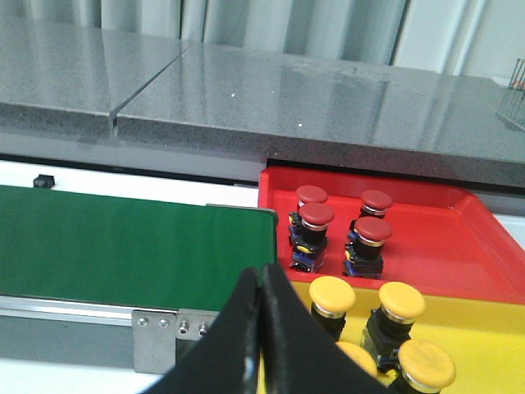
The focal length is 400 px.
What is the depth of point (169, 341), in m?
0.313
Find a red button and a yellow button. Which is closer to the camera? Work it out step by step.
Red button: pixel (308, 193), depth ≈ 46.6 cm
Yellow button: pixel (332, 295), depth ≈ 32.3 cm
Comparison: 32.3 < 46.6
Closer: yellow button
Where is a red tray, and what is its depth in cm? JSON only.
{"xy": [449, 249], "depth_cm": 52.7}
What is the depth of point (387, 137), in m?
0.610
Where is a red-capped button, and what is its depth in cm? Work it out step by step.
Position in the image: (317, 213)
Endpoints: (299, 214), (334, 214)
Size in the image = 334 − 299 = 35 px
Actual size ≈ 3.7 cm
Depth = focal length × actual size ÷ size in the image = 400 × 3.7 ÷ 35 = 42.3 cm
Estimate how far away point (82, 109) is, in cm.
57.4
